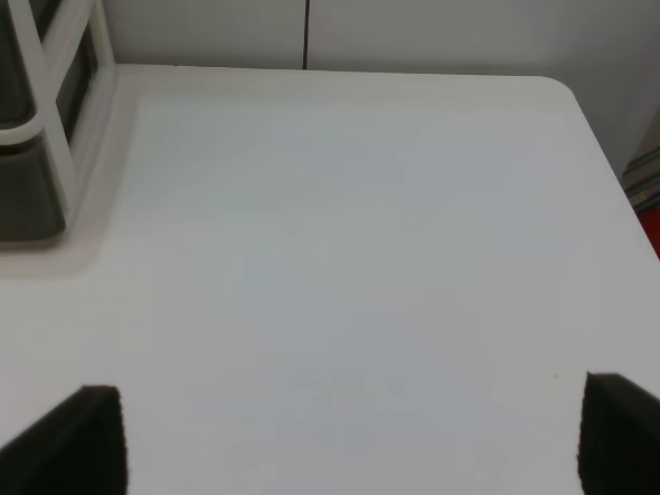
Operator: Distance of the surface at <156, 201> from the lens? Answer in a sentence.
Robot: Relative to the camera, the surface at <156, 201> sits at a depth of 53.3 cm.
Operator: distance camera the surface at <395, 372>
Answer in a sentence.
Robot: The distance between the camera and the surface at <395, 372> comes out to 43.5 cm.
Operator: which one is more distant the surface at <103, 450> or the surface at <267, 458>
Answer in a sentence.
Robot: Of the surface at <103, 450> and the surface at <267, 458>, the camera is farther from the surface at <267, 458>.
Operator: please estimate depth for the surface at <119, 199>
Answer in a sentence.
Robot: Relative to the camera, the surface at <119, 199> sits at a depth of 53.2 cm.
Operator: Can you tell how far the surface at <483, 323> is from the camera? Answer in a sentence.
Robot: The scene depth at the surface at <483, 323> is 46.8 cm.
